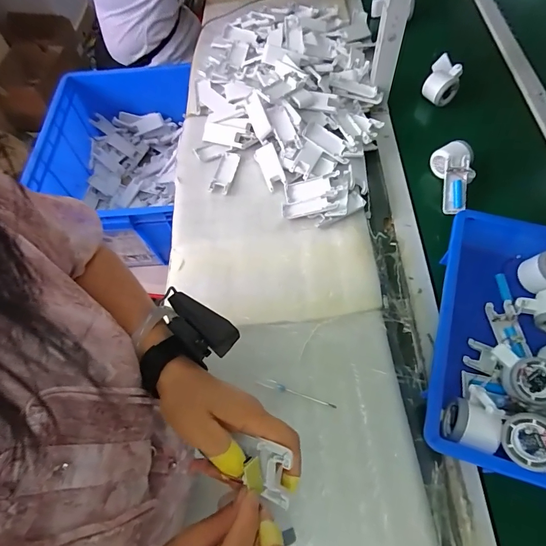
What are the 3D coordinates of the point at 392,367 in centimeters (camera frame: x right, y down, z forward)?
(17.6, 13.9, 53.9)

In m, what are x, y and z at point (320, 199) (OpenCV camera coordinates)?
(0.087, -0.133, 0.664)

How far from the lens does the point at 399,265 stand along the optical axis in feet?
2.029

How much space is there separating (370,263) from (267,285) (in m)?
0.177

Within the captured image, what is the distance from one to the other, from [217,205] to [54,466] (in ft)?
1.748

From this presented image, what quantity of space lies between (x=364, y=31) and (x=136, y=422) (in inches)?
39.15

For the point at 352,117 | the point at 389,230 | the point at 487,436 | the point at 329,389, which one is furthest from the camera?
the point at 352,117

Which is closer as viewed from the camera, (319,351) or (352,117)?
(319,351)

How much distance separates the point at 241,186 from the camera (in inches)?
28.22

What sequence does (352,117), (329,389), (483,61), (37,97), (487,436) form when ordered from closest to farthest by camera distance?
(487,436) < (329,389) < (352,117) < (483,61) < (37,97)

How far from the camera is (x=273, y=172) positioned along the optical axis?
70.4 cm

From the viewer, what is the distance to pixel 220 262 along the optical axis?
63.0 cm

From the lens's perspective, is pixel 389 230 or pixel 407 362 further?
pixel 389 230

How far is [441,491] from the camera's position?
18.25 inches

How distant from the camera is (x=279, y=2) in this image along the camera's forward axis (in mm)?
946

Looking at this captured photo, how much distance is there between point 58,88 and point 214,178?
0.604 meters

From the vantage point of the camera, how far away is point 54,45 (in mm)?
1727

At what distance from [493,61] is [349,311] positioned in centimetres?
71.4

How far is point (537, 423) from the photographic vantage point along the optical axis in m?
0.404

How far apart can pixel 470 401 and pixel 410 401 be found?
3.04 inches

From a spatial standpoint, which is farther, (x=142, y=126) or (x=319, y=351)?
(x=142, y=126)

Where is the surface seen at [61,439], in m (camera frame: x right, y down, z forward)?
(-0.140, 0.110, 0.242)

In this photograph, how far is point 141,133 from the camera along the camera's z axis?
1.078 metres
